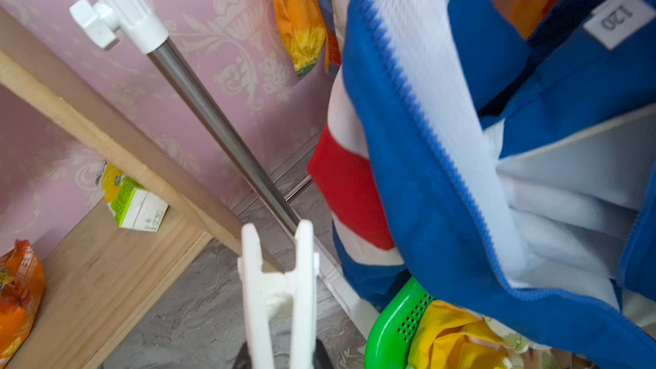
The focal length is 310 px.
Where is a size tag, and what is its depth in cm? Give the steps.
Position in the image: (622, 13)
Opposite edges: (606, 1), (631, 34)
Size in pixels = √((631 - 606)² + (34 - 1)²) = 41 px
Actual size ≈ 1.8 cm
Depth = focal length · actual size / size in pixels = 310 · 1.8 / 41 = 13.6 cm
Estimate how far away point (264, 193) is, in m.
0.376
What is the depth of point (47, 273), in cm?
40.5
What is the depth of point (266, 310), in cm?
8.4
